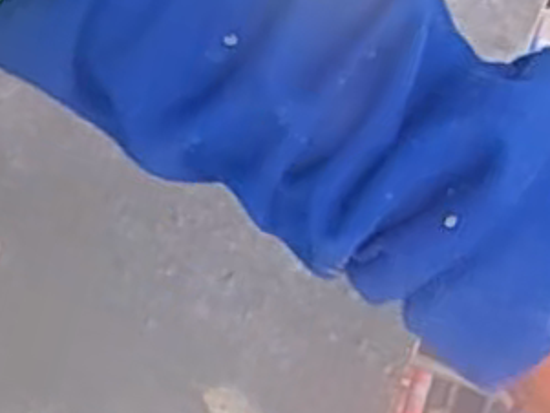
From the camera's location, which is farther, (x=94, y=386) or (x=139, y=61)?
(x=94, y=386)

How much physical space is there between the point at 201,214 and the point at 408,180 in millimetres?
301

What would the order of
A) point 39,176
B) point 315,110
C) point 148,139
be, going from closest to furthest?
point 315,110
point 148,139
point 39,176

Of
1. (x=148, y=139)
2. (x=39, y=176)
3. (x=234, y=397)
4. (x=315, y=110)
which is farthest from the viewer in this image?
(x=39, y=176)

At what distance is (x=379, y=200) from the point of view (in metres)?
0.259

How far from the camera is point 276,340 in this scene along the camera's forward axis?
0.523 metres

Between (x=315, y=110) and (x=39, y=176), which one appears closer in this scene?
(x=315, y=110)

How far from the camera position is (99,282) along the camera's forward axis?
53.1cm

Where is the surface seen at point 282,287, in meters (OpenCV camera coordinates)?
(0.003, 0.038, 0.537)

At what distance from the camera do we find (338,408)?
19.98 inches

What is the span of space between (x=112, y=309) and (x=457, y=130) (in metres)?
0.299

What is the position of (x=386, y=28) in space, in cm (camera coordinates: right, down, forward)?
(2.5, -4.1, 26.4)

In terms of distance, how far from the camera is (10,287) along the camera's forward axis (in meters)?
0.528

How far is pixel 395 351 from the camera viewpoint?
522 millimetres

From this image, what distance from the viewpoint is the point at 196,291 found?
0.533 metres

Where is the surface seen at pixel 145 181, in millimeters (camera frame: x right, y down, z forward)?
(-64, -12, 560)

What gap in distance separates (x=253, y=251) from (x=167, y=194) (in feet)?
0.168

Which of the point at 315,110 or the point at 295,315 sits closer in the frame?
the point at 315,110

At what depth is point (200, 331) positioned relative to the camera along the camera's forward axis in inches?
20.58

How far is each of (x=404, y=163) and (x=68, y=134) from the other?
0.336 m

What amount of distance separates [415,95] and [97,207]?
0.314 m

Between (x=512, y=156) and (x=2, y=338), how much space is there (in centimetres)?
32.1

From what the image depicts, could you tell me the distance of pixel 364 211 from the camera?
26.0 cm
